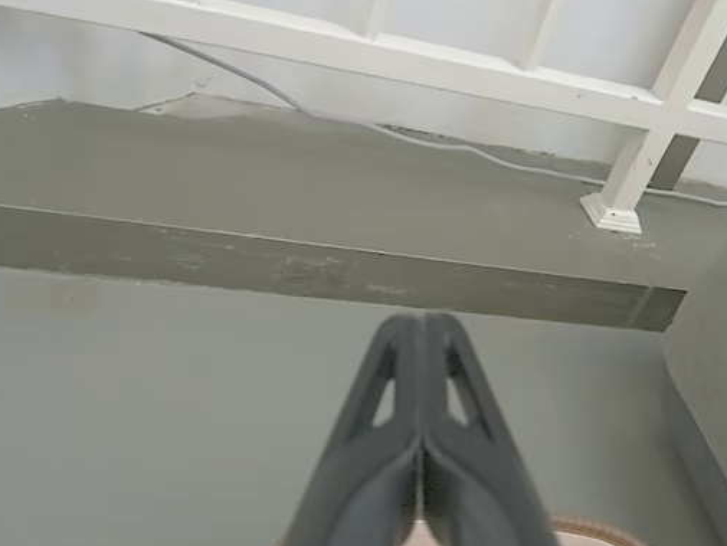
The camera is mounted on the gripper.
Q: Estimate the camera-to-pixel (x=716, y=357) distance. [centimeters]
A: 59.6 centimetres.
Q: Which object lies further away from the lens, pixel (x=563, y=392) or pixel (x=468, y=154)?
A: Pixel (x=468, y=154).
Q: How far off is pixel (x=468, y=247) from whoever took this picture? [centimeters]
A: 80.0 centimetres.
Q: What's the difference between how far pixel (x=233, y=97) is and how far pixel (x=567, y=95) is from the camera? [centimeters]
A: 17.5 centimetres.
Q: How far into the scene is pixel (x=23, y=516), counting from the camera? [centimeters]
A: 51.5 centimetres.
